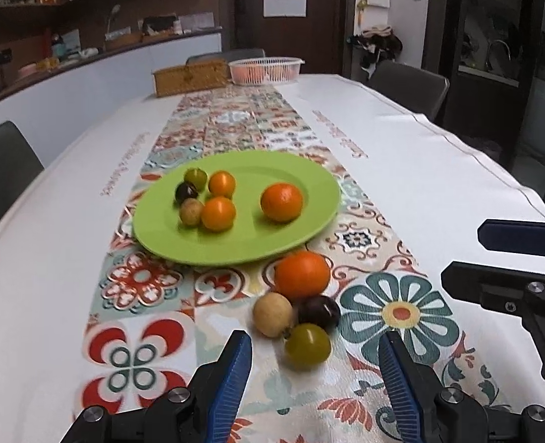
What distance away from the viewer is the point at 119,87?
1.715 meters

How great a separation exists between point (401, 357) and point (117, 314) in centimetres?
22.1

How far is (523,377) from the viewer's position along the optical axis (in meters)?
0.140

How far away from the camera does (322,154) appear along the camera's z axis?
44.5 cm

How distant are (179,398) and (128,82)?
2.131 metres

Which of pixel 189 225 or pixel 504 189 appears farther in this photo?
pixel 504 189

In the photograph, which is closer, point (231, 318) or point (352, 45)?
point (231, 318)

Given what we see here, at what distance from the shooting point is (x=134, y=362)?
185 millimetres

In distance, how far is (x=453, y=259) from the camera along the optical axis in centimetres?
24.8

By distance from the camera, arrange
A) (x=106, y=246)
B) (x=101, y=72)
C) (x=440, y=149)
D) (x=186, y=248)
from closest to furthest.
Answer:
1. (x=186, y=248)
2. (x=106, y=246)
3. (x=440, y=149)
4. (x=101, y=72)

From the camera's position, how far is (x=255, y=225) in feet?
0.970

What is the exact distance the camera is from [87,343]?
19.7cm

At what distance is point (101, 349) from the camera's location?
0.634 feet

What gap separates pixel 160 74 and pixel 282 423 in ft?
3.552

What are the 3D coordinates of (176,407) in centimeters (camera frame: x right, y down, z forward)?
(-2.8, 4.8, 6.8)

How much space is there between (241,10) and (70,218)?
2.291 metres

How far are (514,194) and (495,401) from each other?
349 millimetres

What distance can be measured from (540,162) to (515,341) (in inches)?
53.99

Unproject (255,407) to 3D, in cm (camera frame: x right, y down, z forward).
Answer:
(-1.3, 10.8, 15.7)

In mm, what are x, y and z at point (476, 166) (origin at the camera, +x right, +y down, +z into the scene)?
(336, -103, 424)

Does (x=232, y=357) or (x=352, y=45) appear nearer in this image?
(x=232, y=357)

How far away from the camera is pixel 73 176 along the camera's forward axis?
1.577 ft

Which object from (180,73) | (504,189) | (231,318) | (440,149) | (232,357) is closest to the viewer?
(232,357)
